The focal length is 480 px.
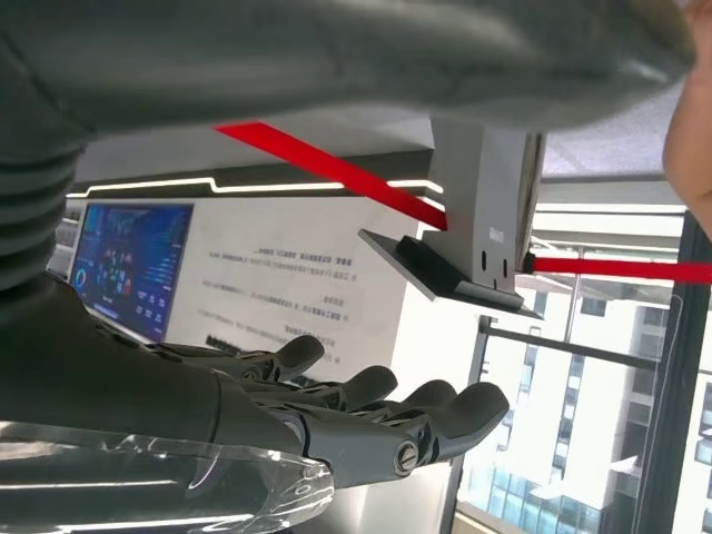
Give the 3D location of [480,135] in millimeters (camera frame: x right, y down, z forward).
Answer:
(309, -328, 1182)

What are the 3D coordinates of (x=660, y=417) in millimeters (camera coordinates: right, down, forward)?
(1766, 875, 2683)

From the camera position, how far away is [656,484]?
263.7cm

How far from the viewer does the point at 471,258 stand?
3.689ft

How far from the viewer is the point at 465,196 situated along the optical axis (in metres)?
1.17

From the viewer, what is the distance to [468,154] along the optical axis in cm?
119.1

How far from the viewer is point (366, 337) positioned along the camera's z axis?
10.416ft

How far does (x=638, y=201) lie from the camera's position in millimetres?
2985

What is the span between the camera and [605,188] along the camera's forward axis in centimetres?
310.3

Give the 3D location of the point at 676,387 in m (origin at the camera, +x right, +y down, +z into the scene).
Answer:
(1.859, 0.699, 2.677)

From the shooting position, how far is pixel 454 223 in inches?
46.29

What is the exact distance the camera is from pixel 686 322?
8.905ft
